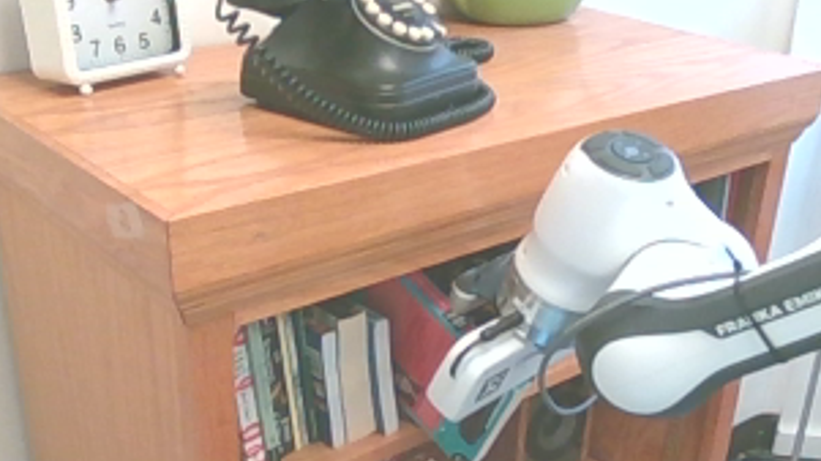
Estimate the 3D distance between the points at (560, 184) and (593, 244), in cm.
5.1
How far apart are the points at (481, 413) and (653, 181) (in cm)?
30.6
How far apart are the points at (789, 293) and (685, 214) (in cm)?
13.4
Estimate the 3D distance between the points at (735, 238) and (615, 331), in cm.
14.1
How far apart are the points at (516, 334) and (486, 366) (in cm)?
4.5
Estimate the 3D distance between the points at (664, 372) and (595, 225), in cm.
12.7
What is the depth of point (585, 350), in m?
0.78
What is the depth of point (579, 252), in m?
0.82
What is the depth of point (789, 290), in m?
0.69
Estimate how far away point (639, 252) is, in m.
0.83
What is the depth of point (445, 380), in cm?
89.9
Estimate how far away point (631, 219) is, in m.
0.80
